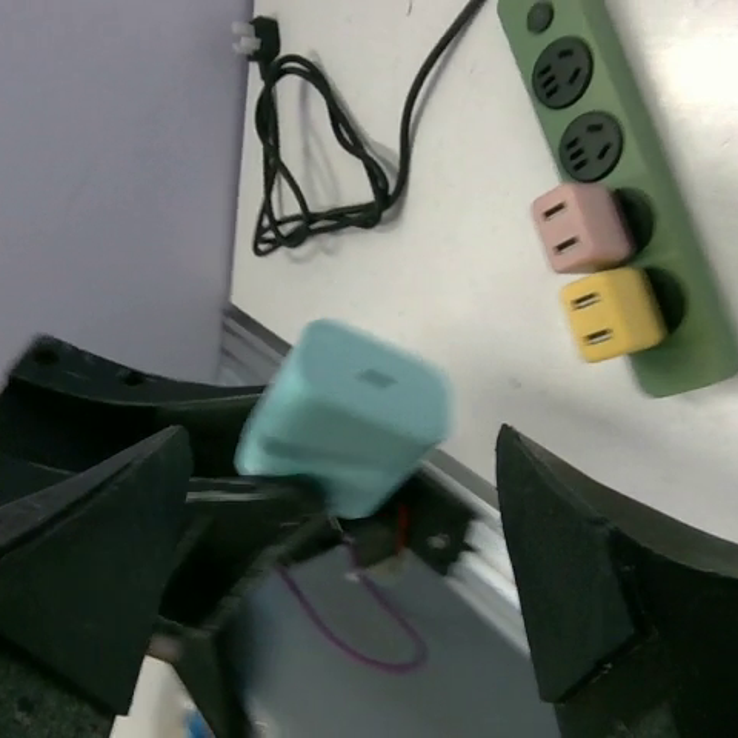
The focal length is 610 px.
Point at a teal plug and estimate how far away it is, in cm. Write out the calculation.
Position in the image: (354, 408)
Opposite edges: (271, 387), (422, 457)
Size in the image = √((422 - 271)² + (457 - 387)²) = 166 px
True size ≈ 4.3 cm
Distance from the camera = focal length · true size / size in the image = 610 · 4.3 / 166 = 15.8 cm
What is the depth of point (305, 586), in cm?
67.1
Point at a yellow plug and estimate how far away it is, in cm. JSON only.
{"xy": [611, 306], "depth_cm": 27.5}
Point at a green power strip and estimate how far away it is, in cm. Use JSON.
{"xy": [592, 116], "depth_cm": 31.5}
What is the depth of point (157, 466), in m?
0.123
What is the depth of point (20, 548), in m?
0.077
